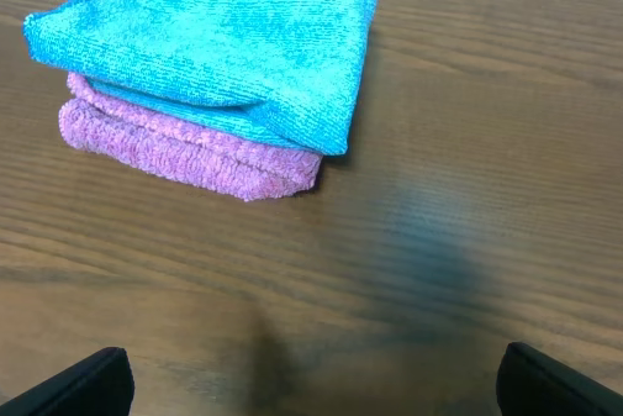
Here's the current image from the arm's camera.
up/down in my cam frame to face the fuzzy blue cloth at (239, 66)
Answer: up
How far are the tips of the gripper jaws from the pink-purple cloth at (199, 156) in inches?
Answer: approx. 5.9 in
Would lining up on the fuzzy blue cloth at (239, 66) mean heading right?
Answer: no
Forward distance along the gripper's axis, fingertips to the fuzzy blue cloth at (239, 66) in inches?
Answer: approx. 4.9 in
